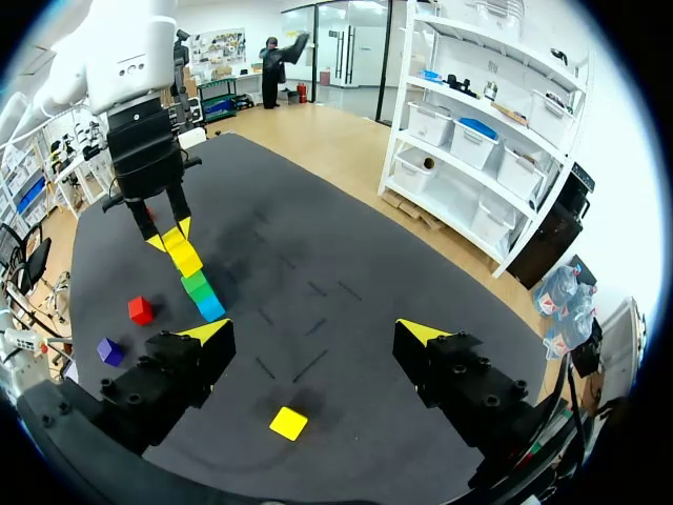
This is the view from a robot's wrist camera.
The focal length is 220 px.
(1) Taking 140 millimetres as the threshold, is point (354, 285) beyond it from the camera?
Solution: yes
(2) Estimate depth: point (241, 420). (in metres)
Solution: ~0.188 metres
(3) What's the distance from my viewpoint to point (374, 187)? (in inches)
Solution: ~70.1 inches
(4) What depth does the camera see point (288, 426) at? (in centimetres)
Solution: ~16.9 centimetres
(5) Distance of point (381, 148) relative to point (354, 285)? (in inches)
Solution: ~93.8 inches
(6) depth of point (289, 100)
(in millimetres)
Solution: ~3383 millimetres
